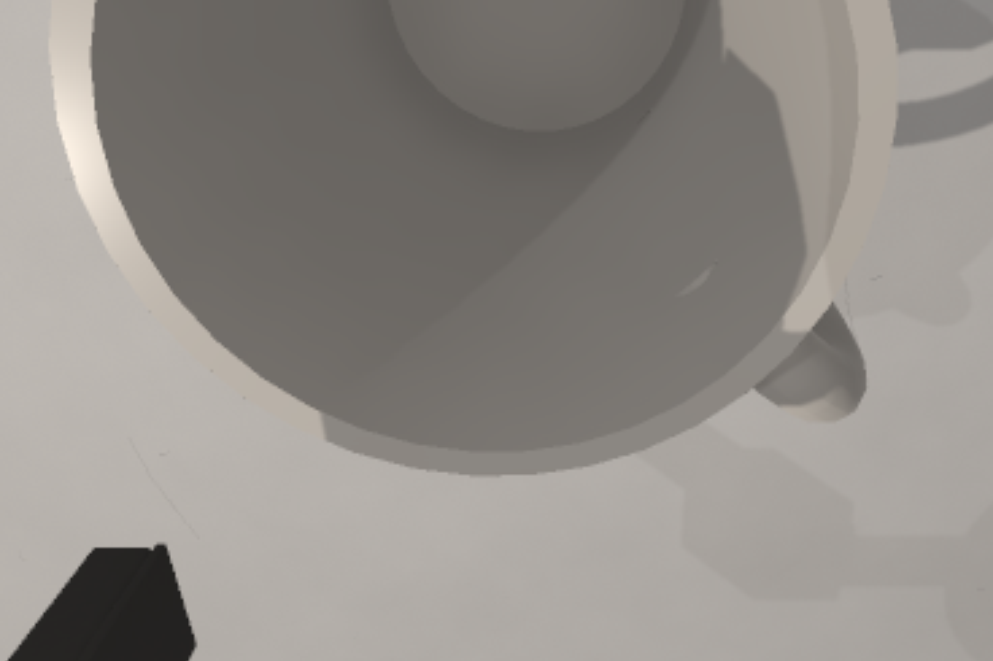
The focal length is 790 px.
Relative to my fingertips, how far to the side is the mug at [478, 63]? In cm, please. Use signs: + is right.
-2.5

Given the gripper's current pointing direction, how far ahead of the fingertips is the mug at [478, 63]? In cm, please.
10.3

